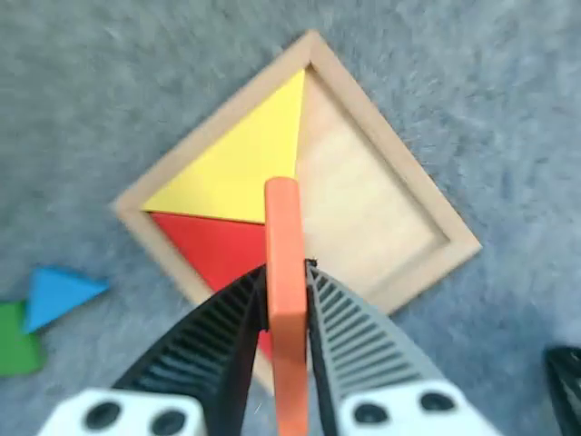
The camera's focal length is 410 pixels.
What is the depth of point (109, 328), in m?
0.213
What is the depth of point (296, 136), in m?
0.186
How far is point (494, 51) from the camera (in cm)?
18.3
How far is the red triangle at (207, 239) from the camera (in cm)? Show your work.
Real size ≈ 3.0 cm
Endpoints: (202, 278), (210, 218)
Size in the image = sqrt((210 - 202)^2 + (278 - 218)^2) = 61 px
Distance from the camera = focal length * real size / size in the image = 410 * 3.0 / 61 = 20.2 cm
